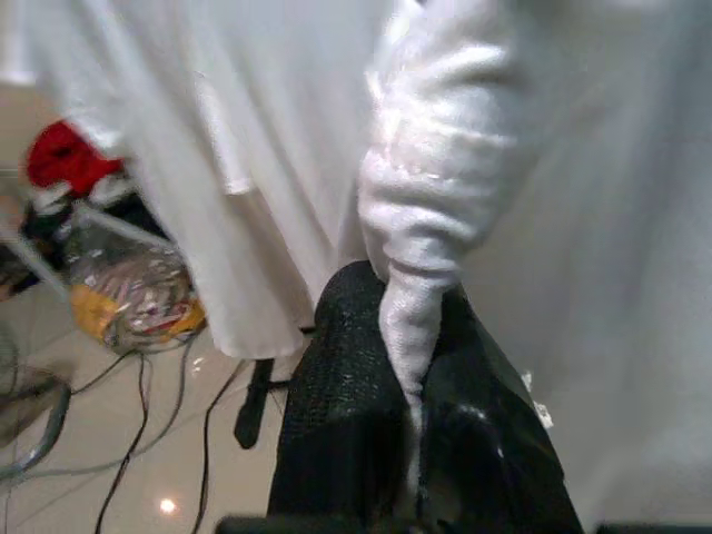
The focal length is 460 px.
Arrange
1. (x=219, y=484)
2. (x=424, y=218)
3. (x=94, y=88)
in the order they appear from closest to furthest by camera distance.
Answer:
(x=424, y=218)
(x=94, y=88)
(x=219, y=484)

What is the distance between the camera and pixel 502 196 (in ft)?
0.205

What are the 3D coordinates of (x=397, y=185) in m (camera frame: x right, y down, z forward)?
(0.005, -0.011, 0.060)

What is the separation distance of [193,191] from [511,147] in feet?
1.838

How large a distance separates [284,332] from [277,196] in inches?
9.43

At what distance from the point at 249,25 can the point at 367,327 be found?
527mm

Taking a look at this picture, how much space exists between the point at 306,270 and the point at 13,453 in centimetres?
89.6

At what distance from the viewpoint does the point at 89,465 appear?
3.062 ft

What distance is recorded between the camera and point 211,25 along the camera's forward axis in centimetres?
47.5

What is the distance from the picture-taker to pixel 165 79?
0.515 meters

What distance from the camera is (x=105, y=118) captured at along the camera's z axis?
498 mm

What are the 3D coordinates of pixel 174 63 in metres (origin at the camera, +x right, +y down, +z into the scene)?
(-0.214, -0.236, 0.517)

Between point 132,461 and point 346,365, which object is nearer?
point 346,365

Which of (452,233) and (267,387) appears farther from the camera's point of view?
(267,387)

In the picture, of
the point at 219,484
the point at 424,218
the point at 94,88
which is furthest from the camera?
the point at 219,484

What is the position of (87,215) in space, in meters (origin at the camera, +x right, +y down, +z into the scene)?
(-0.676, -0.130, 1.112)

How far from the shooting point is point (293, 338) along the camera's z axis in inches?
28.81

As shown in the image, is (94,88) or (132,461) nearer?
(94,88)

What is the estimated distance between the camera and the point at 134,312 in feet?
3.522

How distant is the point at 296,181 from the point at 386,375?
1.842 feet

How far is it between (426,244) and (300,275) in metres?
0.607

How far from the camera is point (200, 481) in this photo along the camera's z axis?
2.776 ft

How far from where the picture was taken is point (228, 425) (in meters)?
0.916
